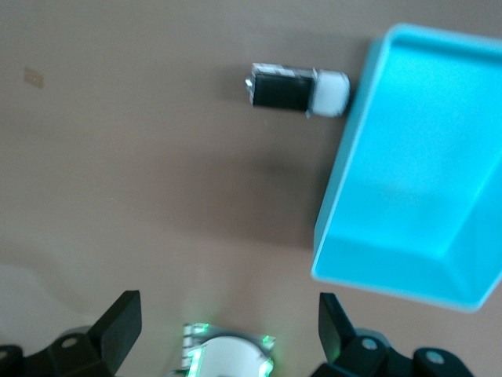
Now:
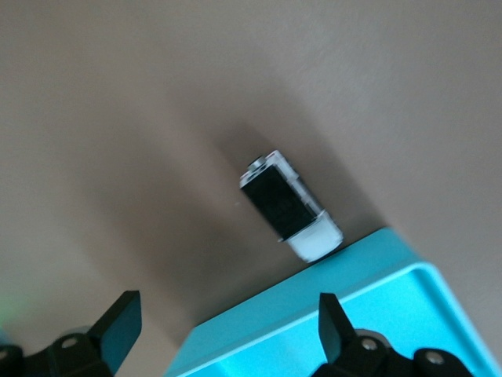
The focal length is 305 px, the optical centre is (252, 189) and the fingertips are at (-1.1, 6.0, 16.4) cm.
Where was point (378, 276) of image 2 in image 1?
[371, 78]
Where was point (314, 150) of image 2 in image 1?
[277, 40]
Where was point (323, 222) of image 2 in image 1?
[323, 78]
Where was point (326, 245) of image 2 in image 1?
[340, 90]
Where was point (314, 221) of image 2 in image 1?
[316, 83]
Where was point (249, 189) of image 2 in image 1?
[258, 101]
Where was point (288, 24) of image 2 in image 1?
out of view
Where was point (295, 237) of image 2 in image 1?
[315, 105]
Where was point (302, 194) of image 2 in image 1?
[291, 72]
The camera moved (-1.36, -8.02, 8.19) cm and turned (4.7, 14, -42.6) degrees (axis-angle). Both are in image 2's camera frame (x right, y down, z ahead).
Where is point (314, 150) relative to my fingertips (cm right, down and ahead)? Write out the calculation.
Same point in image 1: (277, 40)
Lens distortion: small
Corrected for the turn = (277, 40) rotated by (-4.7, -14, 42.6) degrees = (290, 98)
Shift in y = 98 - 150 = -52 px
Pixels from centre = 98 - 189 = -91 px
Depth = (focal length · move down - pixels from centre · move ahead) / shift = (305 · (-8.02) - (-91) · 8.19) / (-52) = (-2446.1 - (-745.29)) / (-52) = -1700.81 / (-52) = 32.7 cm
Right of the camera = (x - centre x) · depth / focal length = (314 - 252) · 32.7 / 305 = 6.6 cm
Down from the camera = (y - centre y) · depth / focal length = (150 - 189) · 32.7 / 305 = -4.2 cm
From the fingertips = (right, down, depth) - fingertips = (6.6, -4.2, 32.7) - (-1.1, 6.0, 16.4) = (7.7, -10.2, 16.3) cm
Between the fingers? no
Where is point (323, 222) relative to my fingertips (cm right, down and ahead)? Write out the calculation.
Same point in image 1: (323, 78)
Lens distortion: small
Corrected for the turn = (323, 78) rotated by (-4.7, -14, 42.6) degrees = (297, 154)
Shift in y = 154 - 222 = -68 px
Pixels from centre = 154 - 189 = -35 px
Depth = (focal length · move down - pixels from centre · move ahead) / shift = (305 · (-8.02) - (-35) · 8.19) / (-68) = (-2446.1 - (-286.65)) / (-68) = -2159.45 / (-68) = 31.8 cm
Right of the camera = (x - centre x) · depth / focal length = (323 - 252) · 31.8 / 305 = 7.4 cm
Down from the camera = (y - centre y) · depth / focal length = (222 - 189) · 31.8 / 305 = 3.4 cm
From the fingertips = (right, down, depth) - fingertips = (7.4, 3.4, 31.8) - (-1.1, 6.0, 16.4) = (8.5, -2.6, 15.4) cm
Between the fingers? no
